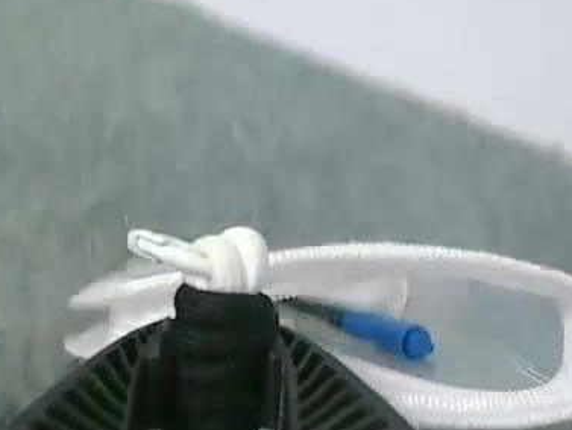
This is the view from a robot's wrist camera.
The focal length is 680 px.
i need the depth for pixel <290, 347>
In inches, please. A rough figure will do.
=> 5 in
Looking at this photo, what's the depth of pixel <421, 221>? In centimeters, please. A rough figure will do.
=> 42 cm
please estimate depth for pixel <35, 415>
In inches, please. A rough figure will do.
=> 4 in
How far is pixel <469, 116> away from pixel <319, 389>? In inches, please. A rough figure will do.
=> 17 in
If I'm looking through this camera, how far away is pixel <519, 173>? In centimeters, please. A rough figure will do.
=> 47 cm
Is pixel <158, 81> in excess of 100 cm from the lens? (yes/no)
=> No
